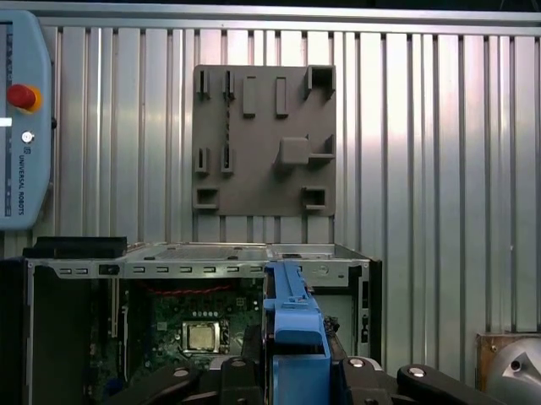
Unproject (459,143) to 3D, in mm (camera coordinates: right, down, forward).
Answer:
(285, -96, 499)

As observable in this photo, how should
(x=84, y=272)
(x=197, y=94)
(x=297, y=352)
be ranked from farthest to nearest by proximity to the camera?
1. (x=197, y=94)
2. (x=84, y=272)
3. (x=297, y=352)

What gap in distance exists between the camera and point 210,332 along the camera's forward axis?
0.463 meters

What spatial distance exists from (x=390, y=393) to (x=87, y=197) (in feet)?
1.586

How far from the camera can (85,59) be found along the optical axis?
18.98 inches

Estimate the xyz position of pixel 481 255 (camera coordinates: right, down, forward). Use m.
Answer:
(0.317, 0.072, 0.496)

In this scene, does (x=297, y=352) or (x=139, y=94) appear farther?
(x=139, y=94)

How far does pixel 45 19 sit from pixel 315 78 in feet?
1.314

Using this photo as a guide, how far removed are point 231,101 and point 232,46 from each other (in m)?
0.085

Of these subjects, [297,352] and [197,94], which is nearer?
[297,352]

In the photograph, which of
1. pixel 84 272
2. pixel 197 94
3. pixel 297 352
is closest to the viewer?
pixel 297 352

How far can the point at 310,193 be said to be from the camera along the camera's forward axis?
469 mm

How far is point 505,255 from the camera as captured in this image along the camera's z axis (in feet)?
1.629

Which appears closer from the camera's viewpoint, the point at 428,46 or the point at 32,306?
the point at 32,306

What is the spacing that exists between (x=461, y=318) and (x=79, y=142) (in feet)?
2.026

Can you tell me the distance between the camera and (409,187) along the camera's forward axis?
1.626 ft

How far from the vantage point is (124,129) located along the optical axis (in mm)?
481

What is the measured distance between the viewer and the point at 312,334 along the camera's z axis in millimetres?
125

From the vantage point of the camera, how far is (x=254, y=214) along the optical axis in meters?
0.483

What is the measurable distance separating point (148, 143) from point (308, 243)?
0.273 m

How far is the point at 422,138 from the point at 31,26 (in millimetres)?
563

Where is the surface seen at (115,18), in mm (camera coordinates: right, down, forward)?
(-228, -280, 490)

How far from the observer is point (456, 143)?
49.9cm
